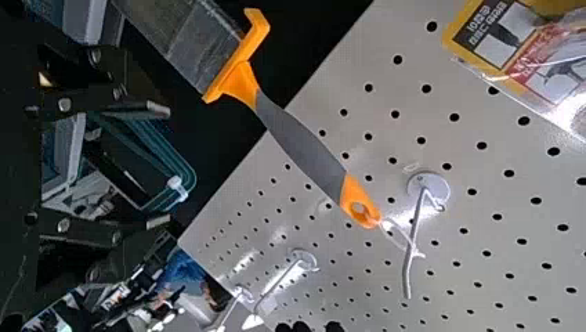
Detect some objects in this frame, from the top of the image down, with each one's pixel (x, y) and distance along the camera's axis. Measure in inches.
yellow plastic package: [534, 51]; 4.5 in
metal pegboard hook: [430, 187]; 9.7 in
white pegboard: [507, 249]; 9.7 in
metal pegboard hook: [303, 259]; 14.4 in
metal pegboard hook: [241, 292]; 18.7 in

